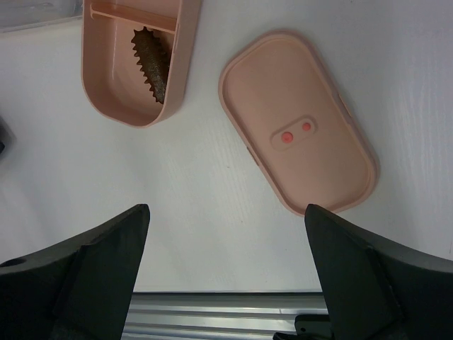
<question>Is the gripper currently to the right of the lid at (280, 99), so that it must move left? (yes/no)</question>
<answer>No</answer>
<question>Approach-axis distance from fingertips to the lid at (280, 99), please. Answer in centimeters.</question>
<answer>The lid at (280, 99): 14.3 centimeters.</answer>
